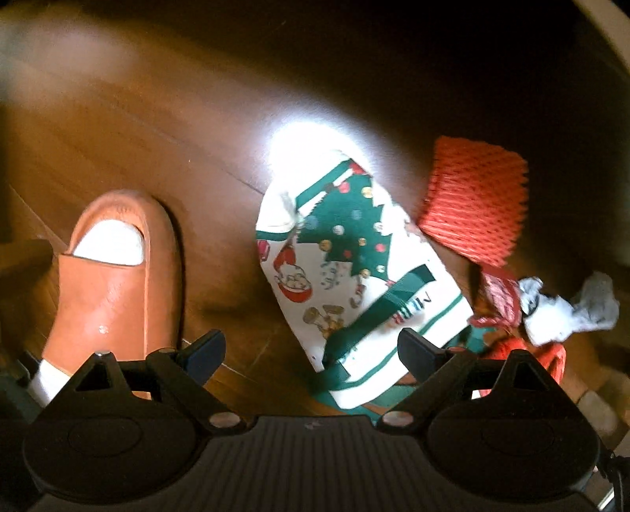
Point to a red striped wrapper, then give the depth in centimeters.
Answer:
(500, 303), 19.8 centimeters

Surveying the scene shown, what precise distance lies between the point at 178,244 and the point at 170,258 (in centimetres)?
2.7

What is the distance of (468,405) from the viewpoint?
58mm

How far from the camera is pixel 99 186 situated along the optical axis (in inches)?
7.90

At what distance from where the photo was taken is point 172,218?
209 millimetres

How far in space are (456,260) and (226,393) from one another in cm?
23.7

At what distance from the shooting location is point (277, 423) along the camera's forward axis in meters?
0.058

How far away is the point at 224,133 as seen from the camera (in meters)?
0.193

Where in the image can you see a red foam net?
[473,201]

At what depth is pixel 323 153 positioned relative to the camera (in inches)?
7.22

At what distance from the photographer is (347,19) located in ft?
0.550

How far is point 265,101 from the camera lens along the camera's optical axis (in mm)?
187

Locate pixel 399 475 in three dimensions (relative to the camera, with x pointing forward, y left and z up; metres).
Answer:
(0.042, -0.016, -0.039)

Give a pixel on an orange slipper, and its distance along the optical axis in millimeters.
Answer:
[118, 268], 168 millimeters

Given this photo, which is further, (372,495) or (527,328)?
(527,328)

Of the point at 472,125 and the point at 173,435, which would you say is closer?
the point at 173,435

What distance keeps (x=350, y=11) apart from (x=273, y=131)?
4.76 inches

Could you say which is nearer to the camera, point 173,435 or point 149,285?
point 173,435

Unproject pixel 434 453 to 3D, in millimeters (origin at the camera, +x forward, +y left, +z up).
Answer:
(45, -24, -38)

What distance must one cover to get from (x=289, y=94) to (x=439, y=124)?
114 millimetres
